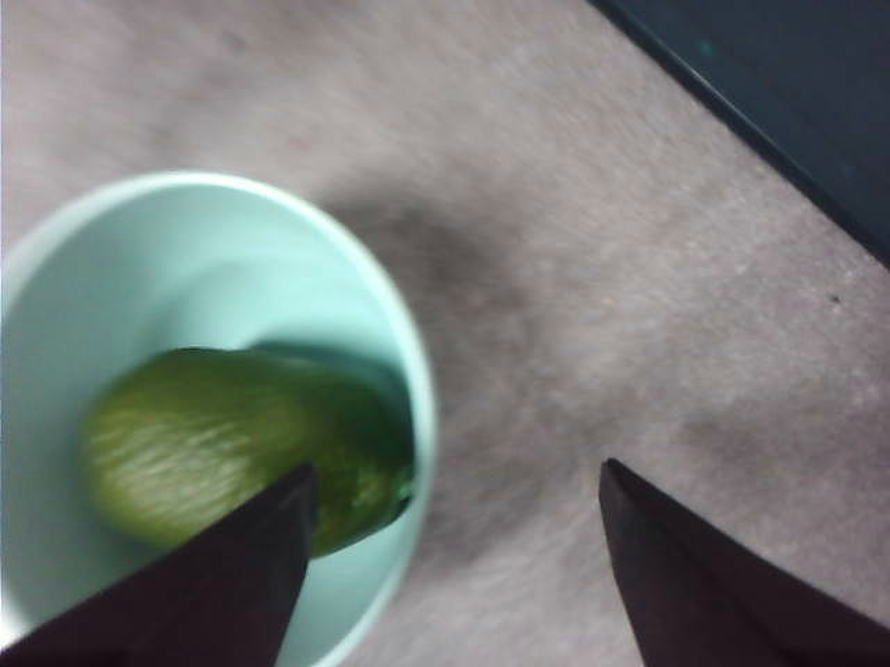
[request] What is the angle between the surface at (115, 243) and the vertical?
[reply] 17°
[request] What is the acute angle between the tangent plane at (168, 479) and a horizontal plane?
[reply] 2°
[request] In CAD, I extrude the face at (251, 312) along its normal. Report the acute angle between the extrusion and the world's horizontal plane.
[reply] 59°
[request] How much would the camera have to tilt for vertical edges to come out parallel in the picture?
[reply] 76°
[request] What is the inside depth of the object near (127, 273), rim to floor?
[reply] 4.9 cm
